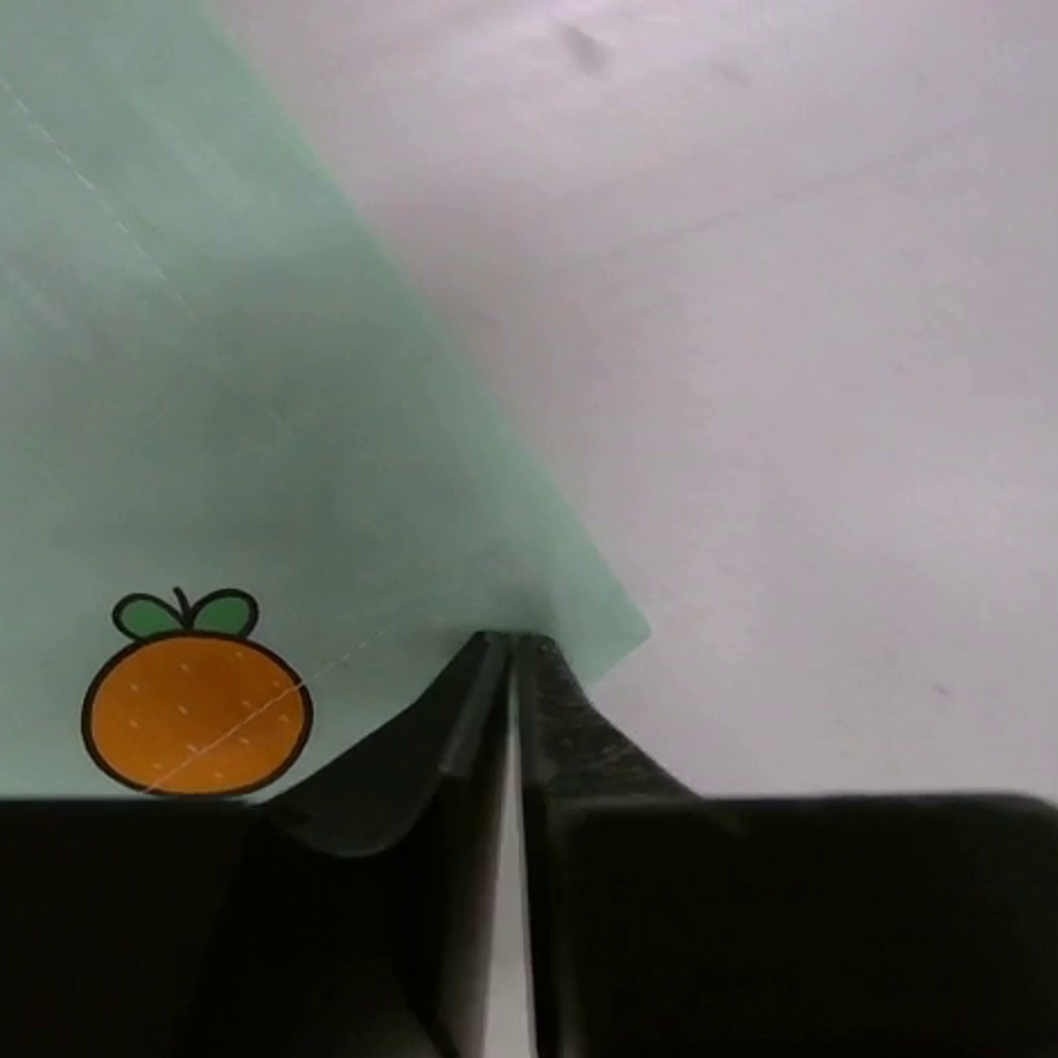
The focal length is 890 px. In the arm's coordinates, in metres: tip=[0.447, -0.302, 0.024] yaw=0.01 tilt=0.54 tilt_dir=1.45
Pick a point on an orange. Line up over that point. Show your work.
Orange: pixel (192, 711)
Where the gripper would land: (508, 650)
Offset right in the image ≈ -0.052 m
Offset up in the image ≈ -0.007 m
Image right, in the arm's axes = (cos(yaw), sin(yaw)) = (cos(0.01), sin(0.01)) = (1.000, 0.010)
Image up, in the arm's axes = (-sin(yaw), cos(yaw)) = (-0.010, 1.000)
Move = offset right * image right + offset up * image up = -0.052 * (1.000, 0.010) + (-0.007) * (-0.010, 1.000) = (-0.052, -0.008) m
Target = tip + move = (0.447, -0.302) + (-0.052, -0.008) = (0.395, -0.310) m
Length of the move = sqrt((-0.052)^2 + (-0.008)^2) = 0.053 m
Already lined up (within 0.02 m)? 0.053 >= 0.02, so no
